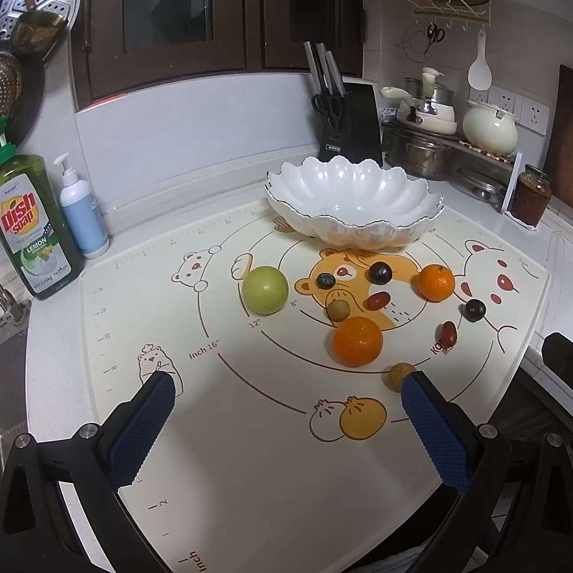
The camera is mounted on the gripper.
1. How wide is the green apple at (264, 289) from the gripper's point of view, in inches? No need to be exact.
around 2 inches
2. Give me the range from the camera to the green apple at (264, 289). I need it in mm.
around 268 millimeters
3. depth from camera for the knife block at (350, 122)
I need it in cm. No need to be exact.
around 50 centimeters
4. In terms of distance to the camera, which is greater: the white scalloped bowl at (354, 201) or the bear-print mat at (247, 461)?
the white scalloped bowl
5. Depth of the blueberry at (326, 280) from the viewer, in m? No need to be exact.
around 0.31 meters
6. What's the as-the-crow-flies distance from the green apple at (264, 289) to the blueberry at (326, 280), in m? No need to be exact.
around 0.08 meters
